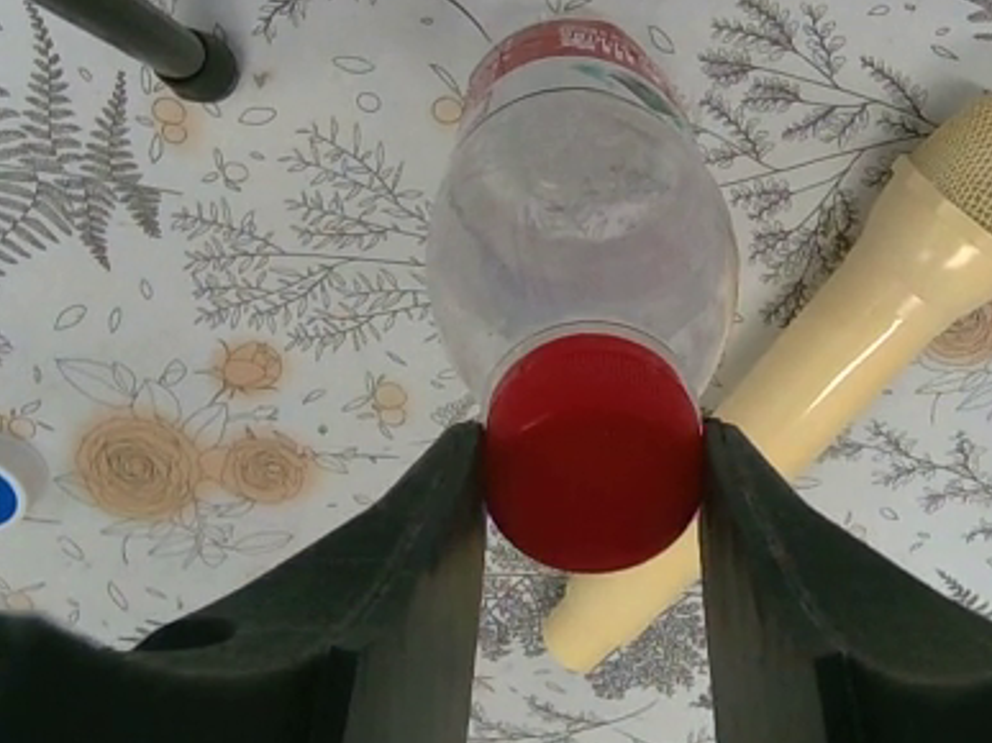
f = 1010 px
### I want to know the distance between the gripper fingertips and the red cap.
~0.019 metres

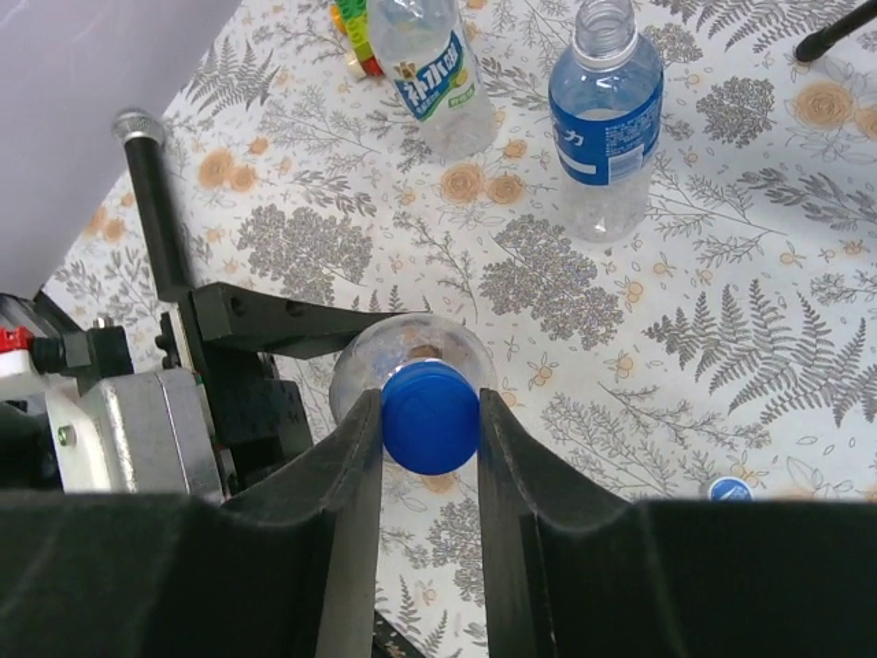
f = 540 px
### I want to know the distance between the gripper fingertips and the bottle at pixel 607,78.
~0.214 metres

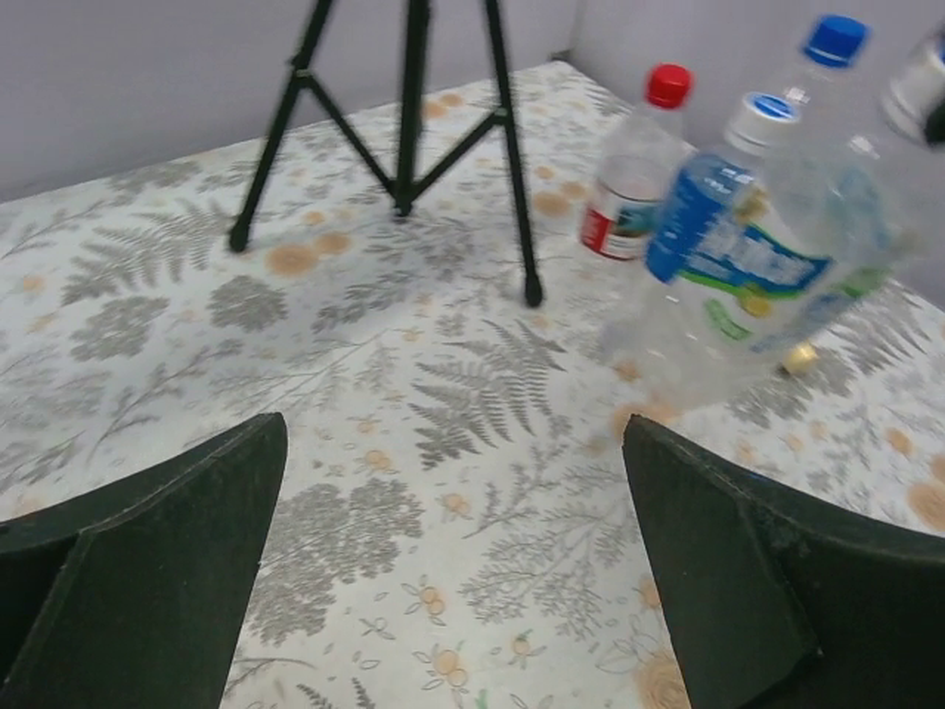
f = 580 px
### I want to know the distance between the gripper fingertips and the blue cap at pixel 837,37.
~0.349 metres

